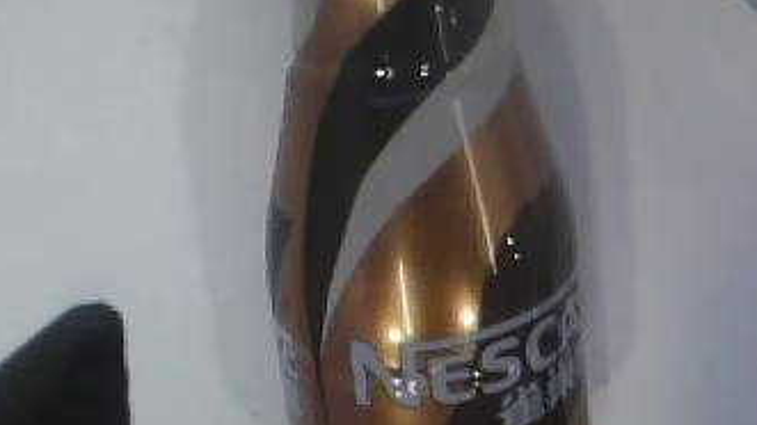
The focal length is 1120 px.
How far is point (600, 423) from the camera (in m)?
0.261
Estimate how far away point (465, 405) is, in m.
0.186
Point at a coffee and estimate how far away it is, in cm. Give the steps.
Location: (421, 305)
Endpoints: (278, 150), (542, 129)
Apparent size = sqrt((542 - 278)**2 + (150 - 129)**2) = 265 px
Actual size ~ 4.5 cm
Distance from the camera = focal length * actual size / apparent size = 1120 * 4.5 / 265 = 19.0 cm
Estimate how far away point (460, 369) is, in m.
0.184
